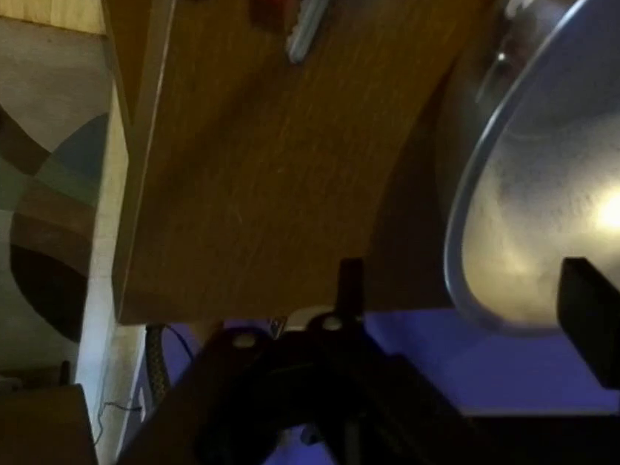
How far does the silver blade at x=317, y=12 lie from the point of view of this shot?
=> about 7.0 inches
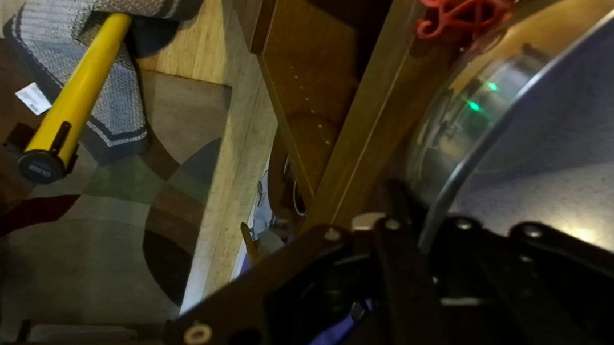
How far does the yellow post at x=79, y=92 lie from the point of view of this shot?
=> about 34.1 inches
